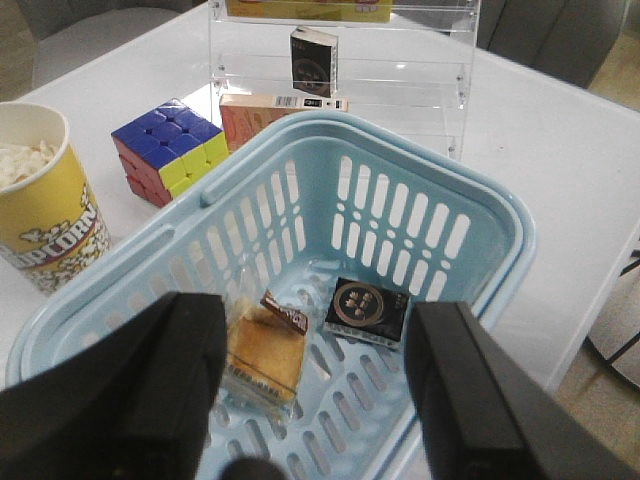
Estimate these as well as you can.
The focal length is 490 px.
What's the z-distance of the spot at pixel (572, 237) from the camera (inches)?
22.6
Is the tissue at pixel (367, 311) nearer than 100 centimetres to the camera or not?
Yes.
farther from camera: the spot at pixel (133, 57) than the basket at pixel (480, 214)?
Yes.
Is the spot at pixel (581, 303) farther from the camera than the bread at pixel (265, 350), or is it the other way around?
spot at pixel (581, 303)
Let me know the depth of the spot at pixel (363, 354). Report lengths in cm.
47.1
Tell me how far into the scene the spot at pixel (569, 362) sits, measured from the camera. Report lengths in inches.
18.9
